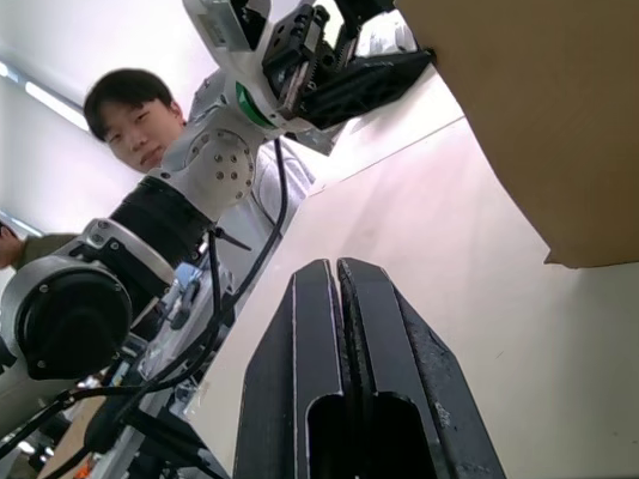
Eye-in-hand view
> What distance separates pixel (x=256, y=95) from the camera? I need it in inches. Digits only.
11.0
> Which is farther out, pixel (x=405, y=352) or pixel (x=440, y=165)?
pixel (x=440, y=165)
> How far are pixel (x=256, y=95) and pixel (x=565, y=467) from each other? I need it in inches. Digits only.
9.3
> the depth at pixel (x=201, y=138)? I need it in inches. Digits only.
12.4
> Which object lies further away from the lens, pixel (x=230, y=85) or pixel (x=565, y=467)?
pixel (x=230, y=85)
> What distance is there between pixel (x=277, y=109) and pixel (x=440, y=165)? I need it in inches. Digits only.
7.3
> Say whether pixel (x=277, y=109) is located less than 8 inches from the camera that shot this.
no
